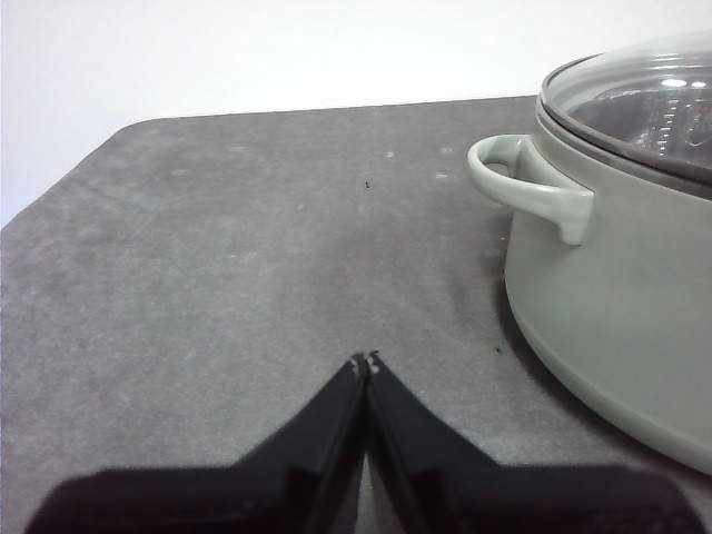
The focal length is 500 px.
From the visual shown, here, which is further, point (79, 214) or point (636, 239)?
point (79, 214)

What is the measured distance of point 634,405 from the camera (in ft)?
0.693

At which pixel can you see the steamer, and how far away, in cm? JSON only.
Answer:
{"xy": [612, 289], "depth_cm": 20.2}

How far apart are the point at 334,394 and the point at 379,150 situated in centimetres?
51.1

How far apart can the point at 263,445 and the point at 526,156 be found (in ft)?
0.655

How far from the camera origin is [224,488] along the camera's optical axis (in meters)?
0.054

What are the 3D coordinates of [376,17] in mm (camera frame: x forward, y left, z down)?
(692, -17, -342)

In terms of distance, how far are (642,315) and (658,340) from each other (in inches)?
0.43

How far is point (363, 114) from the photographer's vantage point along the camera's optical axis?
71.3cm

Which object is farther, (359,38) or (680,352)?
(359,38)

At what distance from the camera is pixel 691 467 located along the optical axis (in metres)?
0.216

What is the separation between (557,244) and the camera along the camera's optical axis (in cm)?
22.0

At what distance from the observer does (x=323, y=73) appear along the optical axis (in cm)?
72.9

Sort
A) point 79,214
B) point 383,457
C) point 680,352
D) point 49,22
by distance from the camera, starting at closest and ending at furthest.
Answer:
point 383,457 < point 680,352 < point 79,214 < point 49,22

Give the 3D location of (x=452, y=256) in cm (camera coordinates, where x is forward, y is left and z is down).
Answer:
(38.8, -6.7, -0.9)

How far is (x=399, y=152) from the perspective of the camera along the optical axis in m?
0.578

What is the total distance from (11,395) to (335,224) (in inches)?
10.20

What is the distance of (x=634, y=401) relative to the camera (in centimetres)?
21.0
